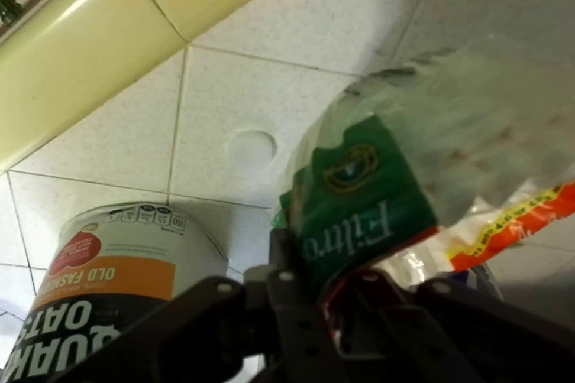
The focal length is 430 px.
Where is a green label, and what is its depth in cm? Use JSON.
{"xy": [358, 211], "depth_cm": 11.9}
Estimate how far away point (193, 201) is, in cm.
31.2
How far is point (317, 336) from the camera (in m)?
0.094
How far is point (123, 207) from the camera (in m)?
0.311
